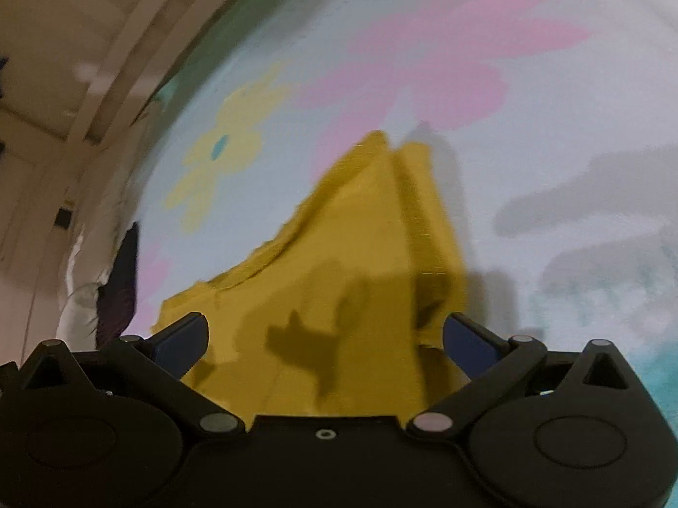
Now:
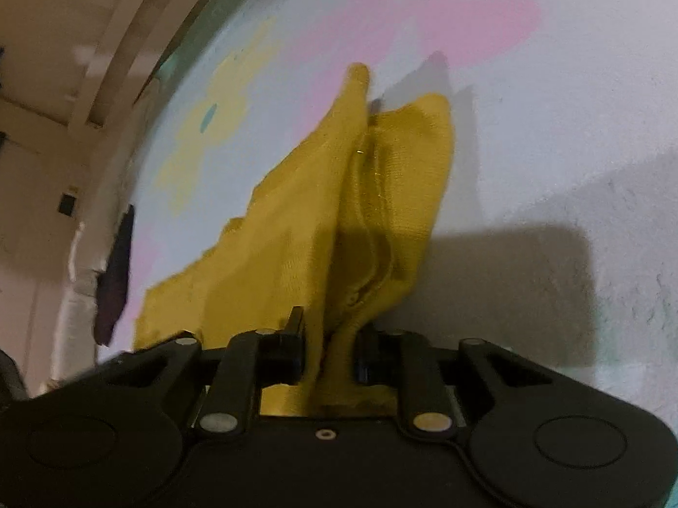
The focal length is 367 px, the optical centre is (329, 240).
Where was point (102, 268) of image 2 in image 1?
[103, 281]
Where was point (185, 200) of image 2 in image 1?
[199, 221]
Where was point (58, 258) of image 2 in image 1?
[53, 269]
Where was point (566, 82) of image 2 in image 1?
[518, 149]
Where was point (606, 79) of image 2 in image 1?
[546, 147]
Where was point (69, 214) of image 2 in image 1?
[66, 227]
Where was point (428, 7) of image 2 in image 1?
[422, 77]
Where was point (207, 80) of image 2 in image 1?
[215, 110]
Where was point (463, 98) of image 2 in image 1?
[446, 157]
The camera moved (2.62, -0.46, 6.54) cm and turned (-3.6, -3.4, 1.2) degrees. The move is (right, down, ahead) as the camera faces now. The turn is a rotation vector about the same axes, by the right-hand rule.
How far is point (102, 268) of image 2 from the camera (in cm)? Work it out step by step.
In image 1: (103, 281)
Lens distortion: too large to triangulate
Depth ≈ 73.7 cm
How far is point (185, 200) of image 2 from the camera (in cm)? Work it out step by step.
In image 1: (199, 221)
Lens distortion: too large to triangulate
Depth ≈ 42.8 cm
